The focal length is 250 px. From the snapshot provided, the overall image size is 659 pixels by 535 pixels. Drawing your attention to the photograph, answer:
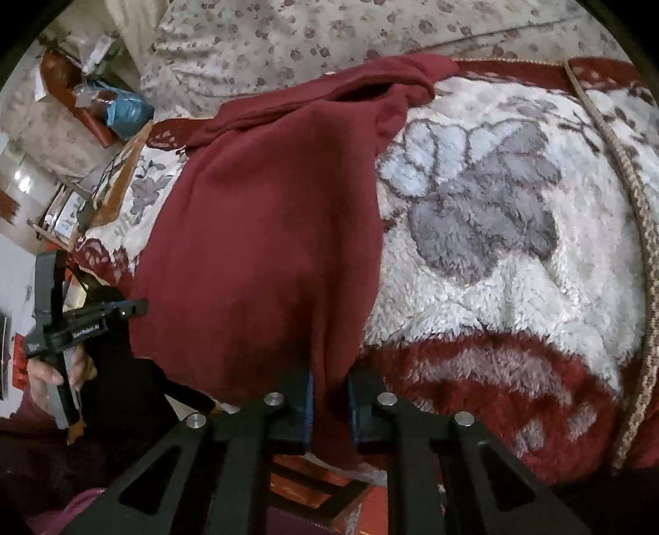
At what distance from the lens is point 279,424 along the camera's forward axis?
71 millimetres

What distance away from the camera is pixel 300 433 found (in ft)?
0.223

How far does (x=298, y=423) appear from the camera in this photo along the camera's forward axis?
0.072m

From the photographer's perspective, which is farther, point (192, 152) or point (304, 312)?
point (192, 152)

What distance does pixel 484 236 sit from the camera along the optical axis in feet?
0.360

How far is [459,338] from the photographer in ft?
0.329

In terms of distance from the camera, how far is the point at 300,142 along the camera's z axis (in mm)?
158

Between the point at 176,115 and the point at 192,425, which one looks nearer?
the point at 192,425

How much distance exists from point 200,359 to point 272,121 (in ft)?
0.919

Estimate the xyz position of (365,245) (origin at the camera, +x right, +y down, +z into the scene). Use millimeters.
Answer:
(19, -18, 118)

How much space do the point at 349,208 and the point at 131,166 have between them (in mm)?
718

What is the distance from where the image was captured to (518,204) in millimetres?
104

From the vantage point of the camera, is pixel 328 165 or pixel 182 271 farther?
pixel 182 271

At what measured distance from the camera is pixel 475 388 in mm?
90

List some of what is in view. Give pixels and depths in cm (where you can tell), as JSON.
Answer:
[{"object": "cluttered wooden shelf", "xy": [82, 95]}, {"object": "plush red-and-white flowered blanket", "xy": [514, 255], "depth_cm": 9.9}]

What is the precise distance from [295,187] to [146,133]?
0.758 m

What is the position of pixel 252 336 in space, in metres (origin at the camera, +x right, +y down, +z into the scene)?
(-0.042, 0.031, 0.138)

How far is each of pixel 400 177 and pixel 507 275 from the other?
0.291 ft
